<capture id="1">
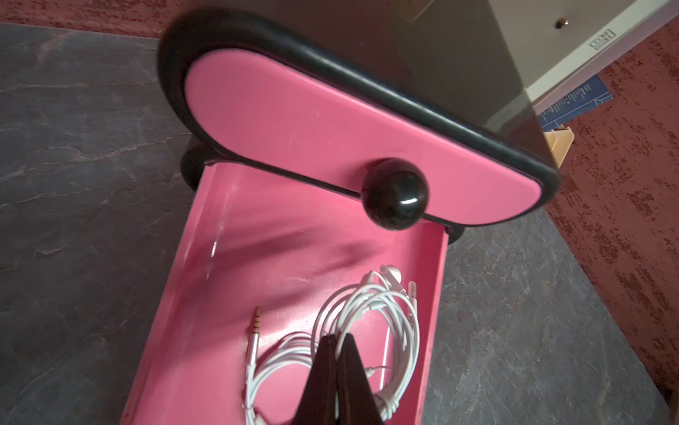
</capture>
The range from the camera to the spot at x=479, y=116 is 10.2cm.
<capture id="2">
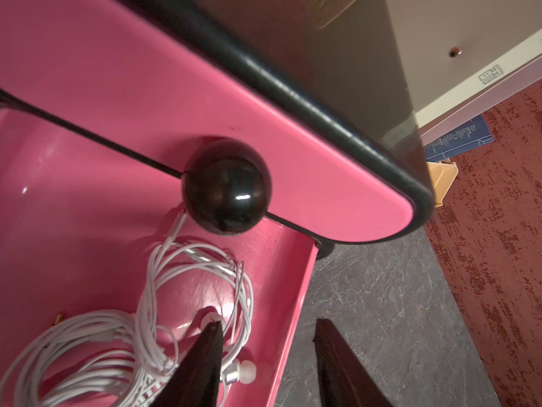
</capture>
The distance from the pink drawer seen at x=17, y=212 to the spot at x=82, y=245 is 3.0cm.
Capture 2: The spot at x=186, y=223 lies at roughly 14.7cm from the camera.
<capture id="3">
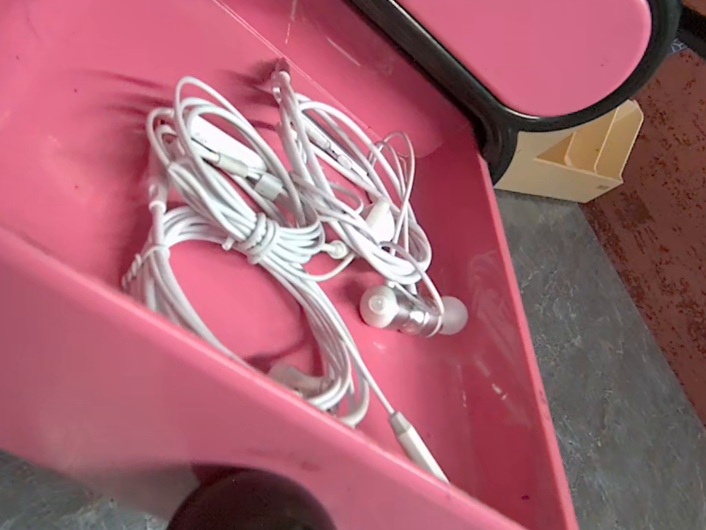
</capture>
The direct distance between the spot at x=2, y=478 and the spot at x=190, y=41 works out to 14.1cm.
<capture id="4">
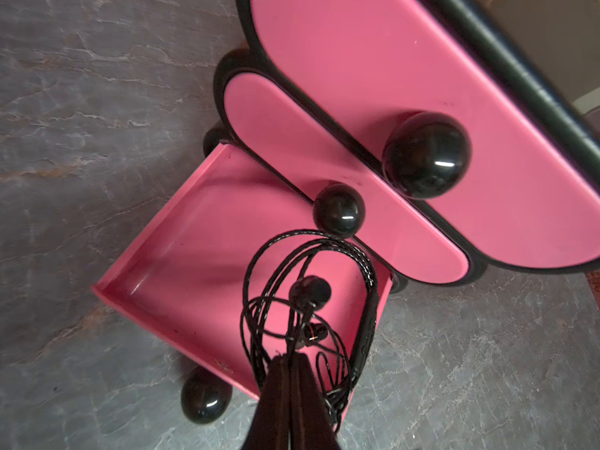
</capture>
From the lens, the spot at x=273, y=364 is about 8.6cm away.
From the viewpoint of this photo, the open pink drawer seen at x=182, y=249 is 18.4cm away.
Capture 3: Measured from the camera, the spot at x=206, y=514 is 8.5cm away.
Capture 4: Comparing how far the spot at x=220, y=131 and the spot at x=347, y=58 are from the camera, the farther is the spot at x=220, y=131.
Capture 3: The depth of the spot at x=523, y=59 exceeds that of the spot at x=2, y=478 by 5.8cm.
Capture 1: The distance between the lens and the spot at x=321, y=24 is 8.0cm.
